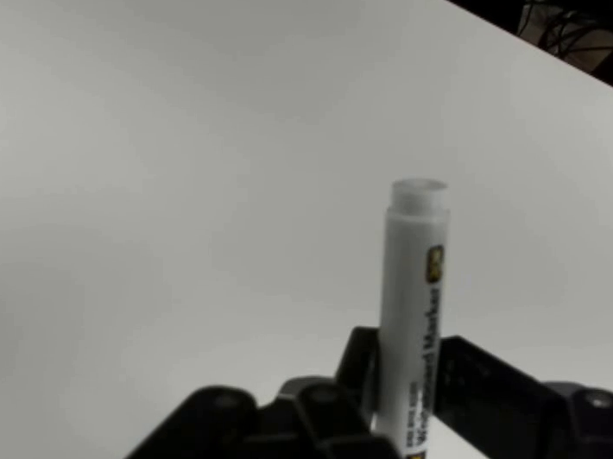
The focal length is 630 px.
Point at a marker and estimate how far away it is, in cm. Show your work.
Position in the image: (416, 223)
Edges: (379, 329), (439, 333)
Size in the image = sqrt((439 - 379)^2 + (333 - 329)^2) = 60 px
Actual size: about 1.4 cm
Depth = focal length * actual size / size in the image = 630 * 1.4 / 60 = 14.7 cm
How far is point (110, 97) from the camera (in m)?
0.33
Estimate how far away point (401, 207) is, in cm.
14.2
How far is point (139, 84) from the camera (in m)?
0.34
